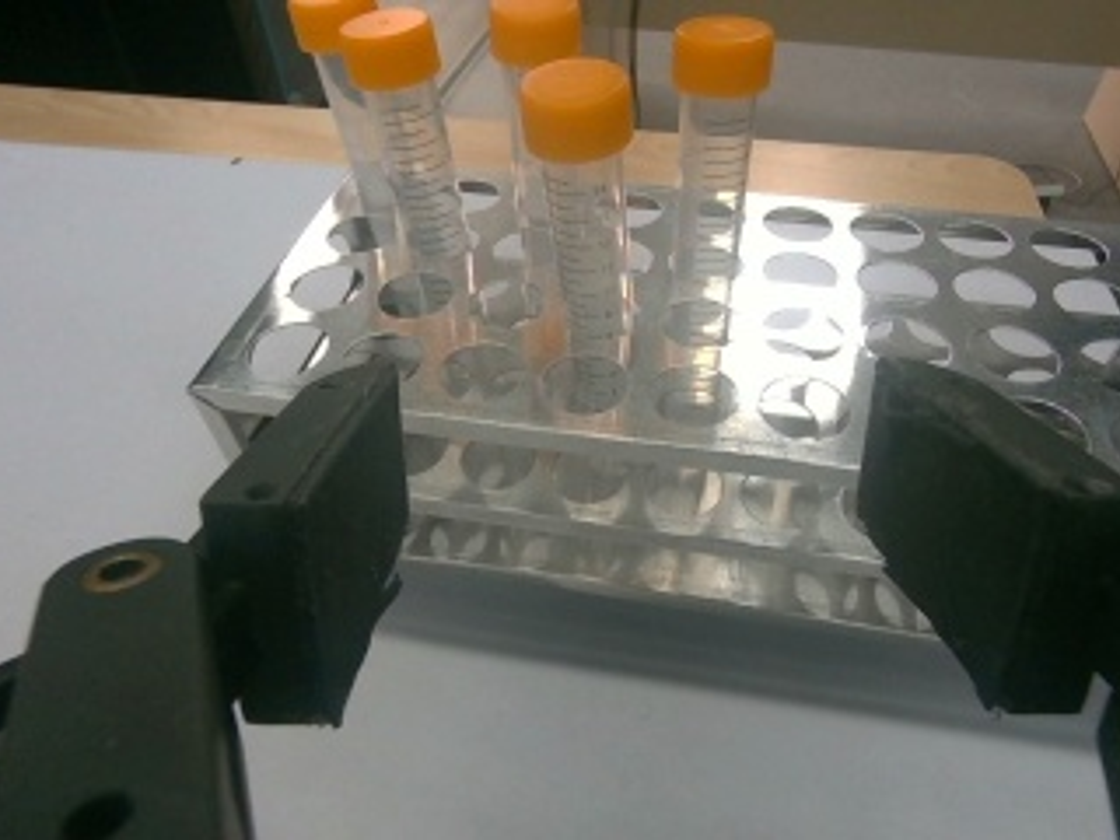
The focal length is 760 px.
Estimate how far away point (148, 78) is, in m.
1.34
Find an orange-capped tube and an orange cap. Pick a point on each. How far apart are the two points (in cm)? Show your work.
Orange-capped tube: pixel (386, 40), depth ≈ 15.8 cm
Orange cap: pixel (722, 43), depth ≈ 15.1 cm
Offset across the image ≈ 6.9 cm
Depth offset = 15.8 − 15.1 = 0.7 cm
Distance = √(offset across the image² + depth offset²) = √(6.9² + 0.7²) = 6.9 cm
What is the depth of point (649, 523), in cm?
17.6
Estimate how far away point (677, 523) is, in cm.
17.5
